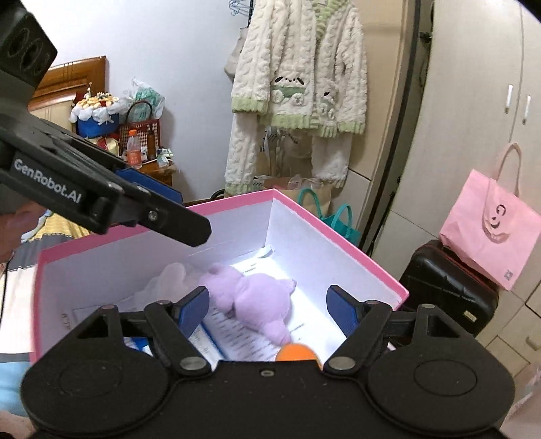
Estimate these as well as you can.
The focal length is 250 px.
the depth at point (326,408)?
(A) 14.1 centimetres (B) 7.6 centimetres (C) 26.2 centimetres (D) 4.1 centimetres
D
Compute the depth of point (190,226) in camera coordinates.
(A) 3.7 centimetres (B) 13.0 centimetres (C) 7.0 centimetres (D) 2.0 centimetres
B
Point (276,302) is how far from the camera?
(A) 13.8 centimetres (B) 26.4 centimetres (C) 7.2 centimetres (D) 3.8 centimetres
B
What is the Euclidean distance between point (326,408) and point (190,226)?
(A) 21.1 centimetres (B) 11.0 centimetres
B
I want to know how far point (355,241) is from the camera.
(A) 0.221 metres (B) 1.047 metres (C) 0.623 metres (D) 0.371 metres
B
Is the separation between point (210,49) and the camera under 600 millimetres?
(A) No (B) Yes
A
